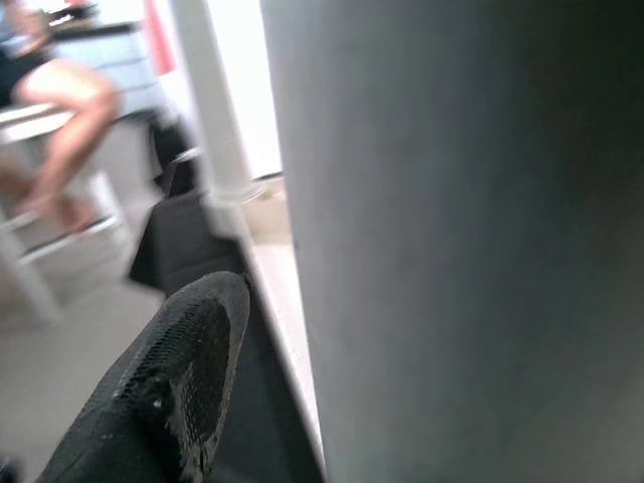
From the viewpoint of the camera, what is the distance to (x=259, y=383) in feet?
0.85

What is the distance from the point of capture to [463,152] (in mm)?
63

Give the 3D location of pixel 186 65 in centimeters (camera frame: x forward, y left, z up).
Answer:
(33.0, 10.7, 14.0)

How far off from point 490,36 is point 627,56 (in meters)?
0.02

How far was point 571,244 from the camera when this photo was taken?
52 mm

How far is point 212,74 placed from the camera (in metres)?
0.34

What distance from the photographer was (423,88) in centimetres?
6.7

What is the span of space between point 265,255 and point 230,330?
0.941 ft

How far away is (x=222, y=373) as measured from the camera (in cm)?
7.8

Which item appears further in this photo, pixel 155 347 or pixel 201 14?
pixel 201 14

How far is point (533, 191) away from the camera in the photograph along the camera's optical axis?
0.169 ft

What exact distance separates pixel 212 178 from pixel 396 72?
340mm

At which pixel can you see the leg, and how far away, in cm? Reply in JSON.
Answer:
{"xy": [453, 252], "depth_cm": 5.8}

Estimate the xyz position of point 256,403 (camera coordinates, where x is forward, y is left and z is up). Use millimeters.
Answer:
(251, 39, -101)

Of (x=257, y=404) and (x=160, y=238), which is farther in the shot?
(x=160, y=238)

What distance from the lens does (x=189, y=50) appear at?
1.065ft

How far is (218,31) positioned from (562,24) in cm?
31.6
